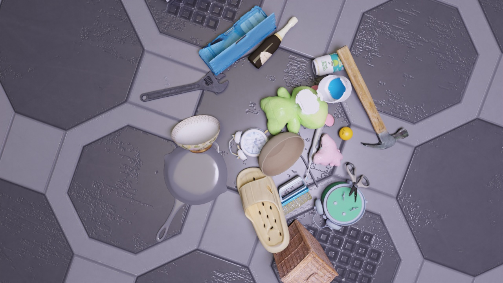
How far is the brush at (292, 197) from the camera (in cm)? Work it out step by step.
Edge pixels: (281, 204), (308, 188)
True size across the view ≈ 9.4 cm
Size in pixels = √((308 - 281)² + (204 - 188)²) = 31 px
Focal length ≈ 360 px
Depth = focal length · true size / size in pixels = 360 · 9.4 / 31 = 109.2 cm
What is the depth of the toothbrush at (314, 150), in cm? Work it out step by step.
Edge pixels: (320, 127), (304, 179)
True size across the view ≈ 16.3 cm
Size in pixels = √((320 - 304)² + (179 - 127)²) = 54 px
Depth = focal length · true size / size in pixels = 360 · 16.3 / 54 = 108.7 cm
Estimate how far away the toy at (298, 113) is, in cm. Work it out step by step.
Edge pixels: (260, 107), (327, 107)
True size across the view ≈ 19.5 cm
Size in pixels = 327 - 260 = 67 px
Depth = focal length · true size / size in pixels = 360 · 19.5 / 67 = 104.8 cm
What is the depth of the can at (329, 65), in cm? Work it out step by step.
Edge pixels: (312, 68), (340, 60)
True size across the view ≈ 8.7 cm
Size in pixels = √((340 - 312)² + (68 - 60)²) = 29 px
Depth = focal length · true size / size in pixels = 360 · 8.7 / 29 = 108.0 cm
